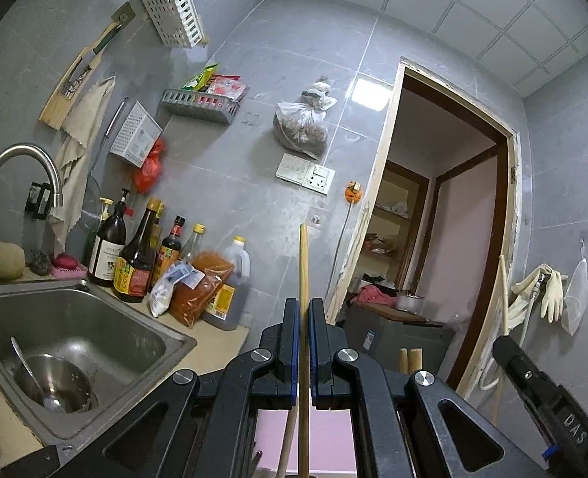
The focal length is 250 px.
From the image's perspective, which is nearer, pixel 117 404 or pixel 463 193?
pixel 117 404

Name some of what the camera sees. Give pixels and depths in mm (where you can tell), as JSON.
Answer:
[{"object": "sink", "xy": [108, 334], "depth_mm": 422}, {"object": "upright chopstick", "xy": [304, 261]}]

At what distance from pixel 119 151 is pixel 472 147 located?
2081mm

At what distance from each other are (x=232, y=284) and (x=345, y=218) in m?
0.386

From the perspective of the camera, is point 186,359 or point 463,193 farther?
point 463,193

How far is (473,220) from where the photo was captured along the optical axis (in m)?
1.310

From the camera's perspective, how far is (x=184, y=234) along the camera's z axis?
0.728m

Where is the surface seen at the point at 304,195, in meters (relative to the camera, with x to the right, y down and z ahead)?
(0.032, -0.133, 0.754)

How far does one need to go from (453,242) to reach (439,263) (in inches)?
7.68

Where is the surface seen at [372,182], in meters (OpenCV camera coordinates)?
(0.259, -0.188, 0.779)

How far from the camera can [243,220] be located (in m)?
0.739

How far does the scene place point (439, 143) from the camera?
1.758m

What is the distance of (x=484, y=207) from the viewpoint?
1219 millimetres

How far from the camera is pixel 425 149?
1.930m

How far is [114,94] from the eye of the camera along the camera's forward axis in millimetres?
446

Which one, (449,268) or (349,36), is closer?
(349,36)

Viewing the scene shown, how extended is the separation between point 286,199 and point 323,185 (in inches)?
4.82

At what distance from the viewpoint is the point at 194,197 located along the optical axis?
0.740 metres
